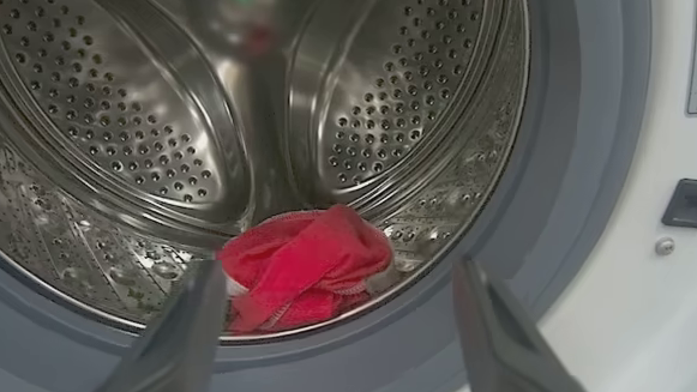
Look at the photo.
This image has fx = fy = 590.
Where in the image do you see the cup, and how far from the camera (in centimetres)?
I can't find the cup in this picture.
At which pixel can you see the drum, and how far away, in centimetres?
[110, 61], 50.0 centimetres
